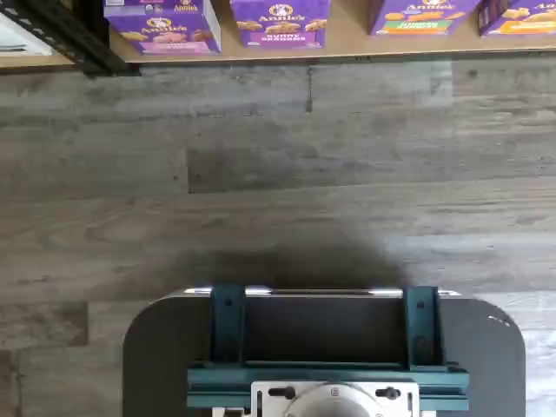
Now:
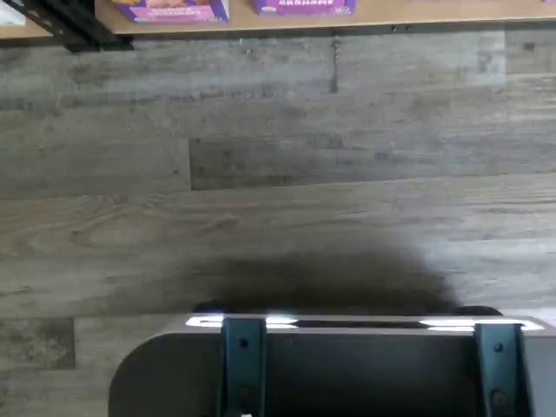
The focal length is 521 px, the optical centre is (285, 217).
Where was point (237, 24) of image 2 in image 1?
[228, 55]
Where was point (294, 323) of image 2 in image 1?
[269, 292]
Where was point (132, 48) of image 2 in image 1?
[140, 74]
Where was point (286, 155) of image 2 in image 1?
[269, 164]
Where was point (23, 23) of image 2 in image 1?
[50, 54]
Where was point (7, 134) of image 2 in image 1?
[33, 146]
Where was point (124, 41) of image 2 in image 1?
[134, 68]
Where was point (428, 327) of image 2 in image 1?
[372, 294]
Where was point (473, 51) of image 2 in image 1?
[425, 78]
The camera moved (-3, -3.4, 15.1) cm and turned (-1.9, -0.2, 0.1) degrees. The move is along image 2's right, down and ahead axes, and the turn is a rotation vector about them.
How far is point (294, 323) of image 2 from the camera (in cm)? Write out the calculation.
Match in image 1: (269, 292)
Lens distortion: small
Corrected for the turn = (269, 292) rotated by (1.9, 0.2, -0.1) degrees = (271, 274)
Parallax in y = 274 − 323 = -49 px
Pixels from centre = 274 − 217 = 57 px
Depth = (focal length × move down − pixels from centre × move ahead) / parallax = (521 × (-3.4) − 57 × 15.1) / (-49) = (-1771.4 − 860.7) / (-49) = -2632.1 / (-49) = 53.7 cm
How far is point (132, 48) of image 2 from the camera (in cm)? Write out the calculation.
Match in image 1: (140, 74)
Lens distortion: small
Corrected for the turn = (140, 74) rotated by (1.9, 0.2, -0.1) degrees = (140, 56)
Parallax in x = 140 − 132 = 8 px, too small to triangulate
Depth ≈ 83.7 cm
